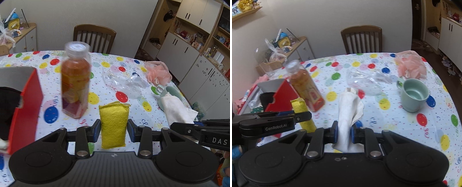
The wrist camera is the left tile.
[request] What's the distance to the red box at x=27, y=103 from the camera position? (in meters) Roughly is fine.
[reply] About 0.17 meters from the camera.
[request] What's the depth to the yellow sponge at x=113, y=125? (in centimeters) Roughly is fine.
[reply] The yellow sponge at x=113, y=125 sits about 14 centimeters away.
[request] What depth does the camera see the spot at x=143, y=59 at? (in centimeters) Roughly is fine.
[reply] That's 254 centimeters.
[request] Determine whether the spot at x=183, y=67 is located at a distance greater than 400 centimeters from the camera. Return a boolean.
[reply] False
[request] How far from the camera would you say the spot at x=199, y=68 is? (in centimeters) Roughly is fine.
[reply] 143 centimeters or so.
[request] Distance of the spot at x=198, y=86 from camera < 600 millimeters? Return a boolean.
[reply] False
